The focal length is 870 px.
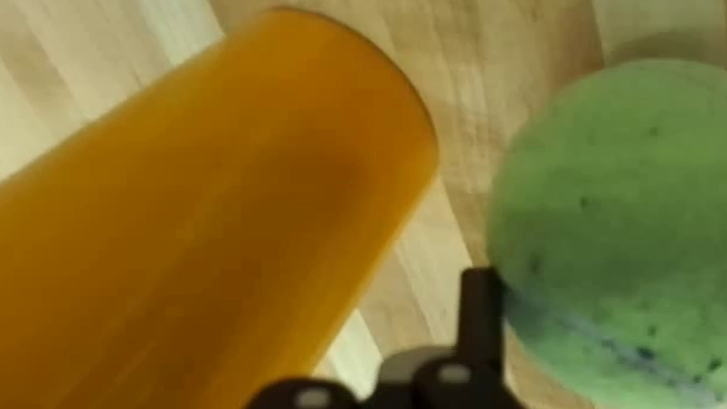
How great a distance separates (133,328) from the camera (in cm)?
14.9

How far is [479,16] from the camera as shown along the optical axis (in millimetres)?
187

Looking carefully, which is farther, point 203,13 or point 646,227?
point 203,13

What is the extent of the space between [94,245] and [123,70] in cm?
12.8

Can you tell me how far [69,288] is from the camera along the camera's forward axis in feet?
0.486

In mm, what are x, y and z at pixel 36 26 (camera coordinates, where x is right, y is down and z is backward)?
(-96, -53, -281)

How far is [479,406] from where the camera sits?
0.112 meters

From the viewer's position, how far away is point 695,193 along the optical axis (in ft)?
0.408

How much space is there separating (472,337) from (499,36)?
0.080 metres

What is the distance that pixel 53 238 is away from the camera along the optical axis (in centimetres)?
15.3

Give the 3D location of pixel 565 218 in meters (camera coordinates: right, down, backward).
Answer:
(0.032, 0.002, -0.134)

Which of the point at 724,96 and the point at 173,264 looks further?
the point at 173,264

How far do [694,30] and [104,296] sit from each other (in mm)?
116

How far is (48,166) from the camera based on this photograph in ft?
0.556

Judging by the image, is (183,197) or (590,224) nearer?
(590,224)

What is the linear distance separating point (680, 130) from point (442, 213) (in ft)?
0.358

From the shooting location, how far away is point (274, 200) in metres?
0.174
